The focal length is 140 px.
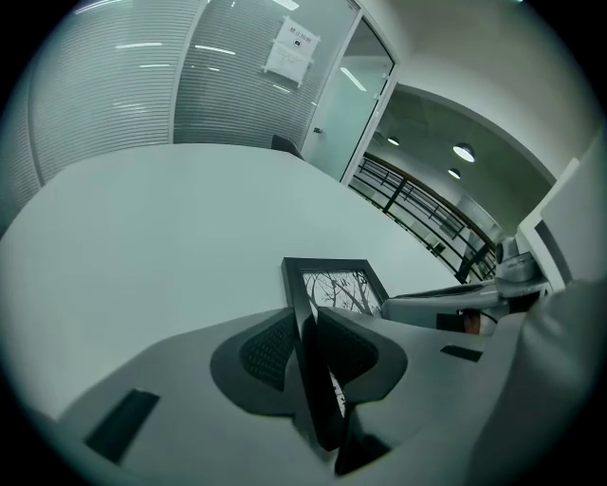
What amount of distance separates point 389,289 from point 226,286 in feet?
0.720

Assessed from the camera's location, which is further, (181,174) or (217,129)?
(217,129)

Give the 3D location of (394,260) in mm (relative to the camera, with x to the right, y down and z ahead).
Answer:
(178, 37, 257)

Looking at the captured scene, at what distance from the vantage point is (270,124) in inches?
38.78

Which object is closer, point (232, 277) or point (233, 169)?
point (232, 277)

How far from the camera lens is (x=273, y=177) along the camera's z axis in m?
0.366

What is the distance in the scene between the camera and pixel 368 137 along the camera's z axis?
1747 mm

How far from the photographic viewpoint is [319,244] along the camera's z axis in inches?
8.62

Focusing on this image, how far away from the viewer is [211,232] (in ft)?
0.542

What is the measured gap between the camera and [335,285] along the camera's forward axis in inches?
5.38

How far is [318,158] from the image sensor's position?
2373mm

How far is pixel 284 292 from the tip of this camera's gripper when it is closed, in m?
0.045

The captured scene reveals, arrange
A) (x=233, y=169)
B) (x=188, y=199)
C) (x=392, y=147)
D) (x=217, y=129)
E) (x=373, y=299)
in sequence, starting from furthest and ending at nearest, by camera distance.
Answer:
(x=392, y=147), (x=217, y=129), (x=233, y=169), (x=188, y=199), (x=373, y=299)

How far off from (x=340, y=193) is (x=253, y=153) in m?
0.365

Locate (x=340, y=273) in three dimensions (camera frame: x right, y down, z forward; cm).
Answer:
(3.7, 3.4, 14.5)

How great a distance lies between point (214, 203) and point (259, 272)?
14.8cm

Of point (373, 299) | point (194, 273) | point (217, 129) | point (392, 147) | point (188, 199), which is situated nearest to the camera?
point (194, 273)

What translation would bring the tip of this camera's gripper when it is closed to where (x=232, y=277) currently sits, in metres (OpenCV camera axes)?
(-0.081, -0.017, 0.026)

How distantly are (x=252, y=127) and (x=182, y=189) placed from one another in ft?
3.577

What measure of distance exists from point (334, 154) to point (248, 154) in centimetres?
214.8

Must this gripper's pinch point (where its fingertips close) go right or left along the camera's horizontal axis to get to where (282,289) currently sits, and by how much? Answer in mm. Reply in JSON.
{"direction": "left", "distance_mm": 31}

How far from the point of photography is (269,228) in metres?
0.209

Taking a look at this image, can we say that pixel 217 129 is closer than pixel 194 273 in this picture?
No

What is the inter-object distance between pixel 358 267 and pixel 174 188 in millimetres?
327

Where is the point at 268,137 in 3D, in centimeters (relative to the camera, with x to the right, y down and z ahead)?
(-30.6, -90.1, 105.5)

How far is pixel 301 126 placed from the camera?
1.150 meters
